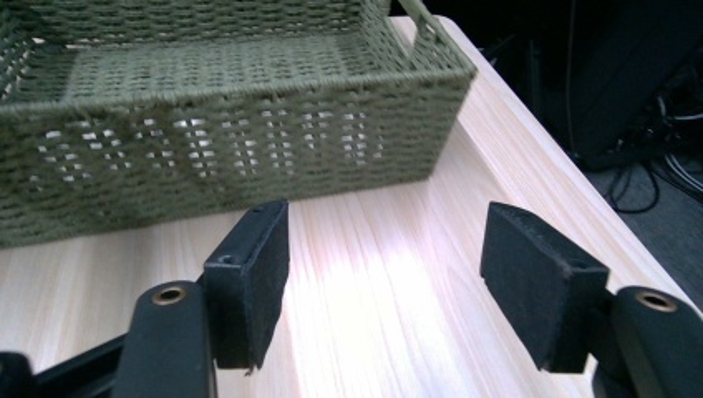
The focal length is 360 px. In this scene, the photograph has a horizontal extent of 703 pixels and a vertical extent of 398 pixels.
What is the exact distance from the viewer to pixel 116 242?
272 mm

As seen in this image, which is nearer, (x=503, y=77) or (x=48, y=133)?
(x=48, y=133)

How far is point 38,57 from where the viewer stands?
15.27 inches

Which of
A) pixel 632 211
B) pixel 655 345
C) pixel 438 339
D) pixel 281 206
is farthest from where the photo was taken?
pixel 632 211

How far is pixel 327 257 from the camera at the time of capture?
27.9cm

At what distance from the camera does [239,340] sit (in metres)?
0.071

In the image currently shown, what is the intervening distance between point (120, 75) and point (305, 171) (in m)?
0.265

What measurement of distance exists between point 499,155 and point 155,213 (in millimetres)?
319

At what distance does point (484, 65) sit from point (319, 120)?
1.049 feet

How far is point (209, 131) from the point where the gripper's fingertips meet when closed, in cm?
16.1

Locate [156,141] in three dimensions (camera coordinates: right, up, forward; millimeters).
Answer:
(-121, 36, 224)

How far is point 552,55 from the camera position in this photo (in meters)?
1.285

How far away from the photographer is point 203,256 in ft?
0.888

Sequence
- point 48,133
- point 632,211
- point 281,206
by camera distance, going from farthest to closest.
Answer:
1. point 632,211
2. point 48,133
3. point 281,206

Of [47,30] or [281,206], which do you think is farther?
[47,30]

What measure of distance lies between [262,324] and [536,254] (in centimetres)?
6.1

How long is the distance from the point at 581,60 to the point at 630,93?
19.9cm

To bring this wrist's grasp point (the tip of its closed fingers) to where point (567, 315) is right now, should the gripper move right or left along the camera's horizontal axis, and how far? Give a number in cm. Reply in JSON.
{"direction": "right", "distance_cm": 3.3}

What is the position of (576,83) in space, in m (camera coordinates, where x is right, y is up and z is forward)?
(0.788, 0.403, 1.252)

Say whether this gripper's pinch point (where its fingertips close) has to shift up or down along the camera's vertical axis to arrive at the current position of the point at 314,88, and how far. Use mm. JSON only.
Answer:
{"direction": "up", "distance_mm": 75}

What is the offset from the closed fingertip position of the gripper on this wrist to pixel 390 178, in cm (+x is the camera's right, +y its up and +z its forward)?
(2.6, 2.5, 20.8)

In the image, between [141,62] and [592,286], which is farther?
[141,62]

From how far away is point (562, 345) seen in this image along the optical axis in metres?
0.072

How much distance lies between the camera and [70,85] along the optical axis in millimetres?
369

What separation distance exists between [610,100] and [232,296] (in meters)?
1.439

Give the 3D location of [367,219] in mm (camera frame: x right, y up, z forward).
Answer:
(14, -18, 304)

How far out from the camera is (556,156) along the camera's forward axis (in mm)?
371
